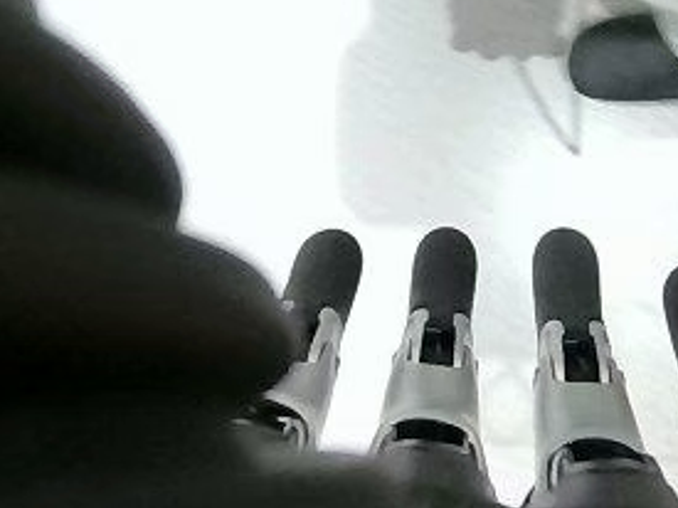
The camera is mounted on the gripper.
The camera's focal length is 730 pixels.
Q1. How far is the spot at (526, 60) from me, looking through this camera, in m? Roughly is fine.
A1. It's roughly 0.54 m from the lens.

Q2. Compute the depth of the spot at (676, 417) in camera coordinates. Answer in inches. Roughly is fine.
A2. The spot at (676, 417) sits about 22 in away.

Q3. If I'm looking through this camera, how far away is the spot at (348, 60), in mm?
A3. The depth is 580 mm.

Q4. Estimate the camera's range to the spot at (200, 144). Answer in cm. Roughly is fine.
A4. It's 63 cm away.

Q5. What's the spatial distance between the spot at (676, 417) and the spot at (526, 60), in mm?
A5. It's about 303 mm.

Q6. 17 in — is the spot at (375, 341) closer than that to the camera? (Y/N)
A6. N

